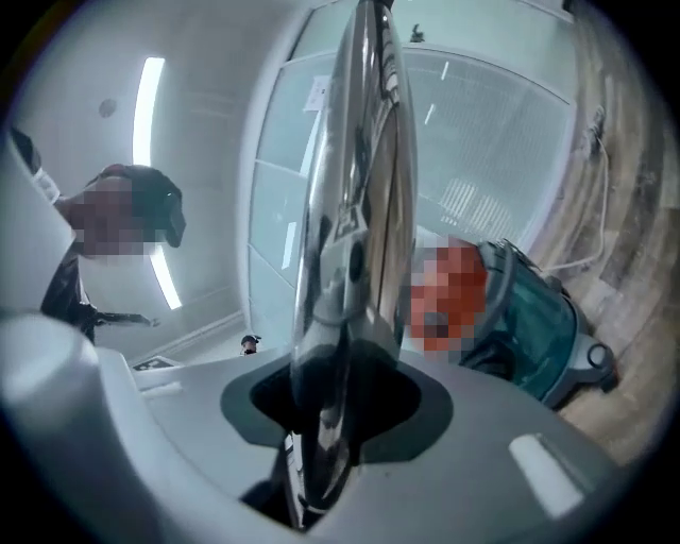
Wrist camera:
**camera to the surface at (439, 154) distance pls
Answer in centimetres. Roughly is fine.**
67

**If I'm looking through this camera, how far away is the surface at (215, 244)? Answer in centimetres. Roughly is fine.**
263

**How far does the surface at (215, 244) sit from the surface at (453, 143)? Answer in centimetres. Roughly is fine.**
362

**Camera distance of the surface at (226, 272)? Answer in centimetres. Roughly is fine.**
288

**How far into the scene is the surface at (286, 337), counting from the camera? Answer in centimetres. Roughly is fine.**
211

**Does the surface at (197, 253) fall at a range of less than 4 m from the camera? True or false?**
true

